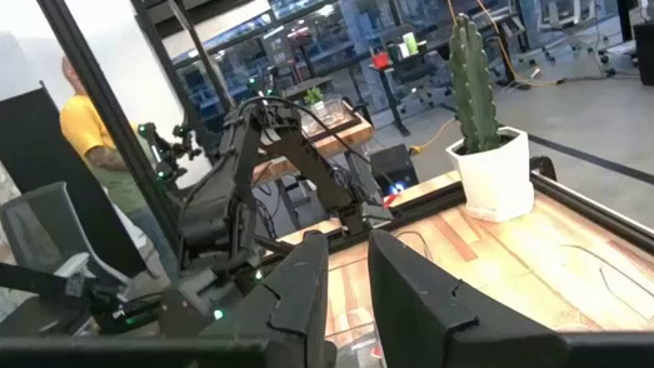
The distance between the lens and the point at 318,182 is 31.1in.
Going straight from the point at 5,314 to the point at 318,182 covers 101.3in.
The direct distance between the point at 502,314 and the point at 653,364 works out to 1.2in.
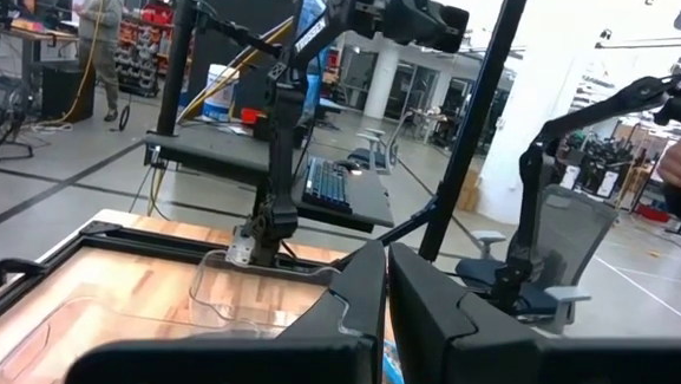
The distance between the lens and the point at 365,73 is 182.2in.
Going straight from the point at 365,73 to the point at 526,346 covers 189.8in.
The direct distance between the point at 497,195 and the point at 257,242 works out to 149.8in.
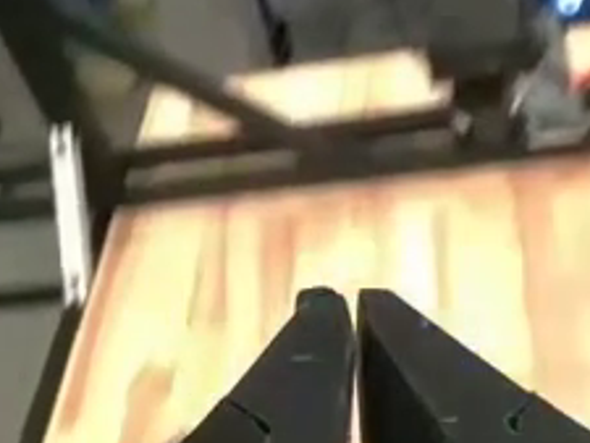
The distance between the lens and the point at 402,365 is 3.3in.
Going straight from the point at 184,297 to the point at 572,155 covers 14.0in.
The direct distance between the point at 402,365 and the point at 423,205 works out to 26.2in.
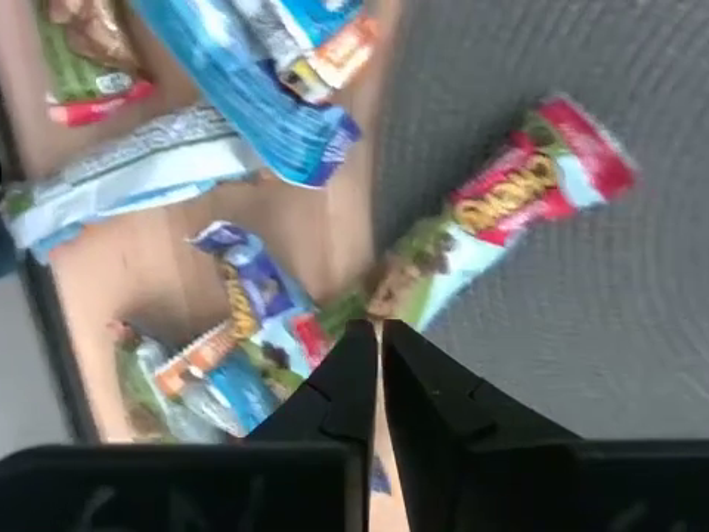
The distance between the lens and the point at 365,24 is 6.3in.
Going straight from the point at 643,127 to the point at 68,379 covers 11.1in.
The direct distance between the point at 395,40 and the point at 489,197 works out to 2.5in.
